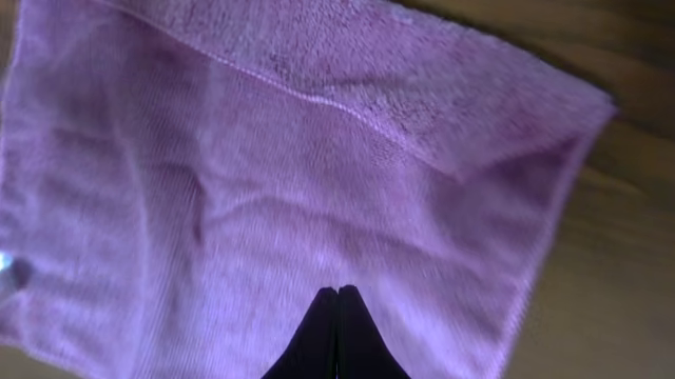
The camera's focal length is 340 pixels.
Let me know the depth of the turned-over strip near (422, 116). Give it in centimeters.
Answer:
Depth: 15.3 cm.
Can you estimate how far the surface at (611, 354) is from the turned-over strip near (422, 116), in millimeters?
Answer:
It comes to 129 mm.
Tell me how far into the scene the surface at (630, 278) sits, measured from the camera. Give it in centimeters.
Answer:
About 14.0 cm from the camera.
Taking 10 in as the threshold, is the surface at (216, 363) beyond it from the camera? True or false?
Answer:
False
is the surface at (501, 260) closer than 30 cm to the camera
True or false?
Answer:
True
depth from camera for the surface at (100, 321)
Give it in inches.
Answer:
Approximately 8.0 in.
